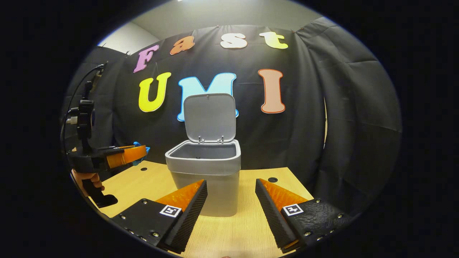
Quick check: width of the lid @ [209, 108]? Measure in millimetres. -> 189 mm
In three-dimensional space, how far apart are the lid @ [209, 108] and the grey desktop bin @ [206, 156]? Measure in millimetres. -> 212 mm
